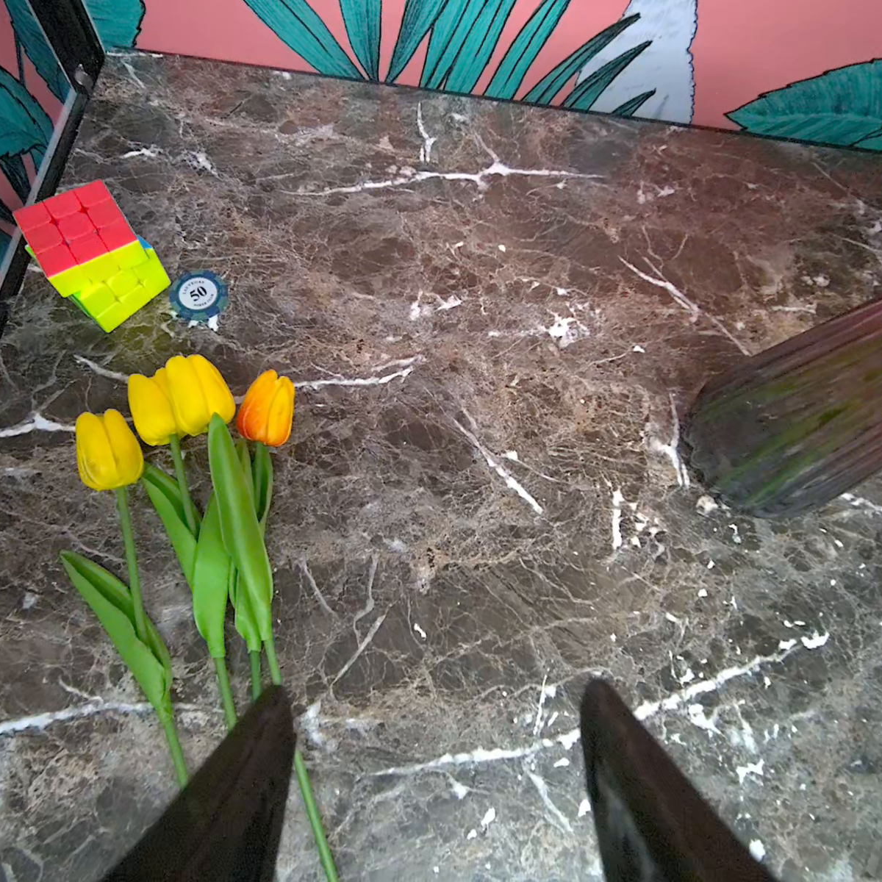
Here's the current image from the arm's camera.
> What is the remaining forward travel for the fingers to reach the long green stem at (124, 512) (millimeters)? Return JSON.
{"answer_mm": 178}
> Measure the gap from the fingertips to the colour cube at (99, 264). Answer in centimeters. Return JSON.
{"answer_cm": 32.8}
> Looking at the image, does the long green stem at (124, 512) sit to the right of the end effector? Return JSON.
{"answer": false}
